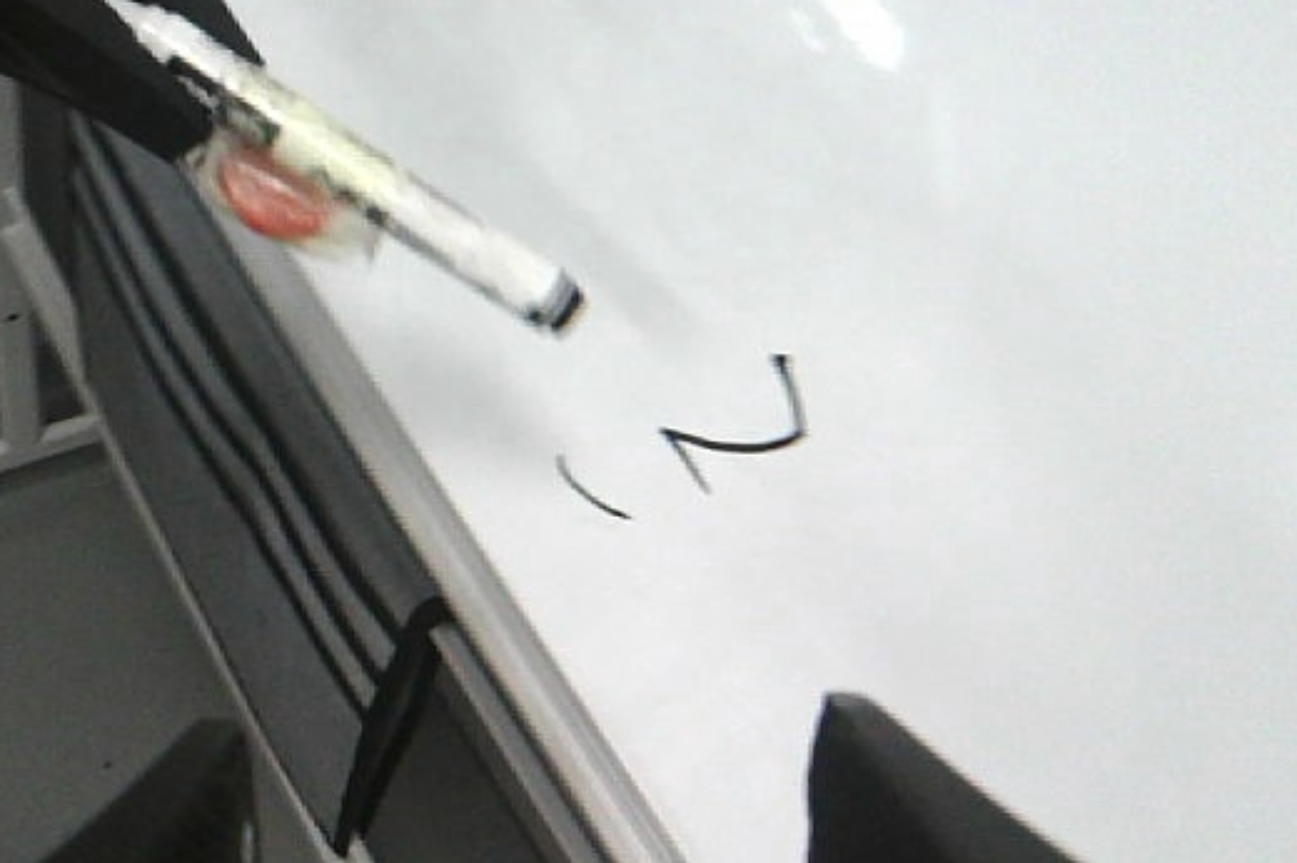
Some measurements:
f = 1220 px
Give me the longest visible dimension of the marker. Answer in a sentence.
I'd say 10.8 centimetres.
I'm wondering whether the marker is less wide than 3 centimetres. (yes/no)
Yes
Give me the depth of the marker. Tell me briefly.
About 23.9 centimetres.
